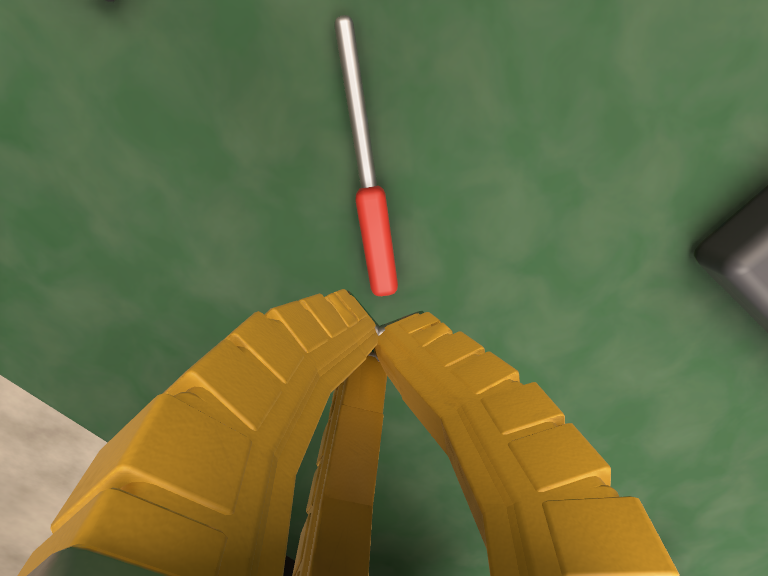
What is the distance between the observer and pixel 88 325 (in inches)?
10.69

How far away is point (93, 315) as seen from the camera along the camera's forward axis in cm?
26.8

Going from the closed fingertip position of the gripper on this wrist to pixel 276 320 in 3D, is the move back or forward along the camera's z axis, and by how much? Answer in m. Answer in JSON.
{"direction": "back", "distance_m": 0.050}

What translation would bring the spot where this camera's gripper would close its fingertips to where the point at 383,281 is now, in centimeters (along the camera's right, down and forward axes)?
(0.4, -2.4, 10.5)

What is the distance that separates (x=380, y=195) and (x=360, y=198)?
0.038 ft

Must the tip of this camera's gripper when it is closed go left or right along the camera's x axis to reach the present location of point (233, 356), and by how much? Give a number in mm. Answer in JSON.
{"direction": "left", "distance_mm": 22}

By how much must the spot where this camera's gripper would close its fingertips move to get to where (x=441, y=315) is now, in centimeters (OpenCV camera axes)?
(4.5, 0.0, 13.7)

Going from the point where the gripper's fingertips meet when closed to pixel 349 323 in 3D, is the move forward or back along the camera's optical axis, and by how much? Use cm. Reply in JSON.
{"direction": "back", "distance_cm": 2.4}

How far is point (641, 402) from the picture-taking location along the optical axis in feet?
1.00

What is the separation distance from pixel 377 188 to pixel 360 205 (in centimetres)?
1.4

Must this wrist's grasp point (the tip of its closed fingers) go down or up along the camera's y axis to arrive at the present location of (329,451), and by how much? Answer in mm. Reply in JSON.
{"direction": "down", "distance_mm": 28}

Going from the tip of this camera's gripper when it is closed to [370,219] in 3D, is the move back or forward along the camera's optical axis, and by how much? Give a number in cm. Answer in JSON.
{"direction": "forward", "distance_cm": 8.9}

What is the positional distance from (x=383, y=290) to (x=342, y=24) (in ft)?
0.47

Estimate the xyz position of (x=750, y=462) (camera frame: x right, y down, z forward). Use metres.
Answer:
(0.325, 0.155, 0.337)

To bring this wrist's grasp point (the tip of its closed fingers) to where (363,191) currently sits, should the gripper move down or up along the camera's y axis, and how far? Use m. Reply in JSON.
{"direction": "up", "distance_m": 0.075}

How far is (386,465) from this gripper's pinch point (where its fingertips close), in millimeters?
242

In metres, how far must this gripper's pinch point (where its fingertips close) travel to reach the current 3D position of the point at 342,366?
0.04

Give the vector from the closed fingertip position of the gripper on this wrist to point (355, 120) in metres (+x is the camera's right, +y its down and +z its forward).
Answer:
(-0.011, -0.112, 0.074)

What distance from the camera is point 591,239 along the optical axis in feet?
0.81

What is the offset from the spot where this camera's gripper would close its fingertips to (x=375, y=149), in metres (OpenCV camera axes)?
(-0.001, -0.101, 0.089)
